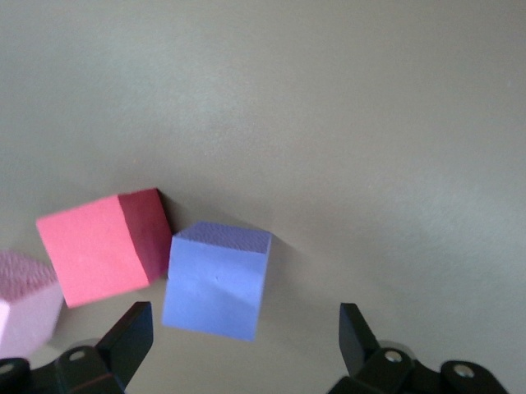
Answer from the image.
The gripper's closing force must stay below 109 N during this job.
Q: Let's figure out how wide the purple cube at (216, 280) is. I need it in meters. Roughly is fine. Leave out the unit.
A: 0.06
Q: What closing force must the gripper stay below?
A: The gripper must stay below 109 N.
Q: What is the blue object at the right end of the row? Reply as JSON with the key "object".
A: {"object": "cube"}
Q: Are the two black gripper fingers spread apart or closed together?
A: Spread apart
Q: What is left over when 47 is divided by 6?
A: 5
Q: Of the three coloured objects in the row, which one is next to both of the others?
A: The pinkish-red one
